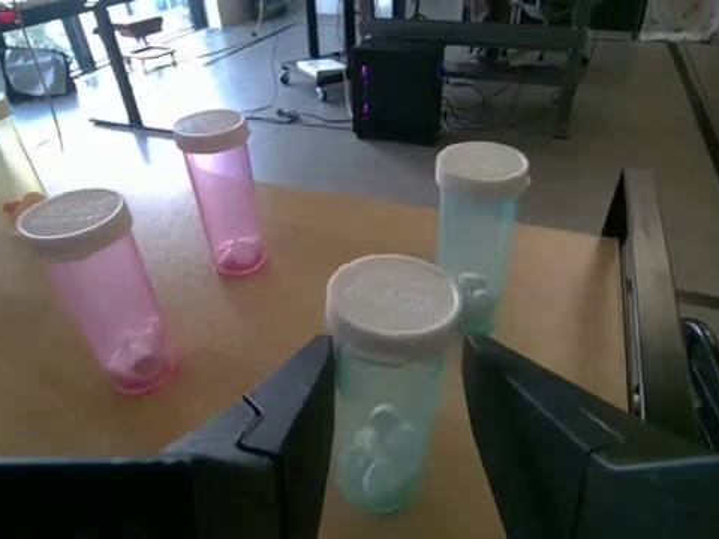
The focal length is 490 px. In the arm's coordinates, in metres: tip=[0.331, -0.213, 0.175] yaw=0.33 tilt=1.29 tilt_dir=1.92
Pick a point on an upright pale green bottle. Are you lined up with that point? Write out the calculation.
Upright pale green bottle: at (388, 397)
Spot straight below the gripper: (407, 353)
Gap right in the picture ≈ -0.005 m
Gap up in the picture ≈ -0.012 m
Picture right, in the arm's axes = (cos(yaw), sin(yaw)) = (cos(0.33), sin(0.33)) = (0.946, 0.324)
Picture up, in the arm's axes = (-sin(yaw), cos(yaw)) = (-0.324, 0.946)
Move = gap right × picture right + gap up × picture up = -0.005 × (0.946, 0.324) + (-0.012) × (-0.324, 0.946) = (-0.001, -0.013) m
New position = tip + move = (0.331, -0.213) + (-0.001, -0.013) = (0.330, -0.226) m
Distance to move = √((-0.001)² + (-0.013)²) = 0.013 m
Lined up (within 0.02 m)? 0.013 < 0.02, so yes
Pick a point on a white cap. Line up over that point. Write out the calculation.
White cap: at (393, 301)
Spot straight below the gripper: (407, 353)
Gap right in the picture ≈ -0.003 m
Gap up in the picture ≈ -0.004 m
Picture right, in the arm's axes = (cos(yaw), sin(yaw)) = (cos(0.33), sin(0.33)) = (0.946, 0.324)
Picture up, in the arm's axes = (-sin(yaw), cos(yaw)) = (-0.324, 0.946)
Move = gap right × picture right + gap up × picture up = -0.003 × (0.946, 0.324) + (-0.004) × (-0.324, 0.946) = (-0.002, -0.005) m
New position = tip + move = (0.331, -0.213) + (-0.002, -0.005) = (0.329, -0.218) m
Distance to move = √((-0.002)² + (-0.005)²) = 0.005 m
Lined up to begin with (within 0.02 m)? 0.005 < 0.02, so yes
